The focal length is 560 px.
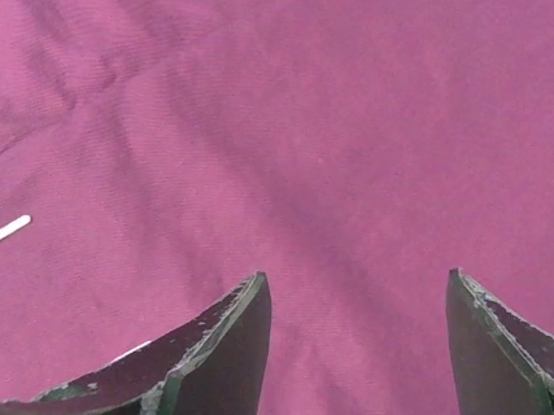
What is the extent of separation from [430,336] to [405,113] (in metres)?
0.126

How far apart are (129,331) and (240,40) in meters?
0.167

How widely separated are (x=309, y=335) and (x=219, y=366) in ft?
0.609

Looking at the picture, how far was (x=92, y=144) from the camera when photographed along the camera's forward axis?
0.303m

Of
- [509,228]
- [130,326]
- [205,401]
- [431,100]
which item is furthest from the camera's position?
[431,100]

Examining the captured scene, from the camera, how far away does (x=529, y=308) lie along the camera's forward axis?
0.938ft

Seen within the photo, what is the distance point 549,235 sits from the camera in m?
0.298

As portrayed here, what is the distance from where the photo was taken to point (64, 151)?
301 mm

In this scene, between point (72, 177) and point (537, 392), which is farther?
point (72, 177)

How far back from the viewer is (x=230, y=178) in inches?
11.83

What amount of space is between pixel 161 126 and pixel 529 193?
0.207 meters

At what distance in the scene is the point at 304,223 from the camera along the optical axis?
0.295 m

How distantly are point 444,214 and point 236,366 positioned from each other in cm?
21.5

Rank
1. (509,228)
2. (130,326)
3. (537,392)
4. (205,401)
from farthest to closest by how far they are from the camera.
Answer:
1. (509,228)
2. (130,326)
3. (205,401)
4. (537,392)

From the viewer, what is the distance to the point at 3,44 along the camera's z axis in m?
0.317

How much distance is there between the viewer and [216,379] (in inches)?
3.77

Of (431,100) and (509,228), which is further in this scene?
(431,100)

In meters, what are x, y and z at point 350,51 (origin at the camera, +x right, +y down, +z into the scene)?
(0.044, -0.091, 0.326)

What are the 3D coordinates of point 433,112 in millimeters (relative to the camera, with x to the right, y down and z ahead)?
(91, -55, 318)

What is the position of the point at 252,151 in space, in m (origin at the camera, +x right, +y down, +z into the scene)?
(-0.012, -0.030, 0.306)

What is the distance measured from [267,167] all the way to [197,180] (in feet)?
0.120

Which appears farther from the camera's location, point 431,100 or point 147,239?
point 431,100

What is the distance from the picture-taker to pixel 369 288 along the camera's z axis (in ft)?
0.939
